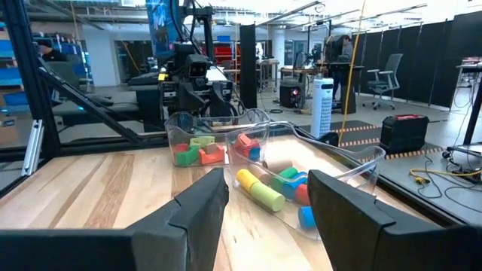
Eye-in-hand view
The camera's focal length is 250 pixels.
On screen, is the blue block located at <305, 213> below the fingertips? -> Yes.
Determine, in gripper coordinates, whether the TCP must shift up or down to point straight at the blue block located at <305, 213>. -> Down.
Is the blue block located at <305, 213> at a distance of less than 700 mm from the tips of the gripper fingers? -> Yes.
